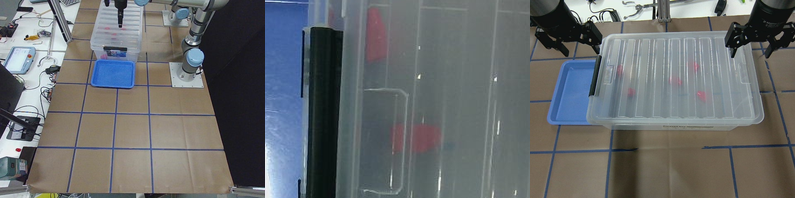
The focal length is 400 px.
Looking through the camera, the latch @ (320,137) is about 31 centimetres away.
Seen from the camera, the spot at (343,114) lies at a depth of 32 centimetres.
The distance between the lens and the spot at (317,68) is 32 centimetres.
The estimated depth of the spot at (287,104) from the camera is 48 centimetres.
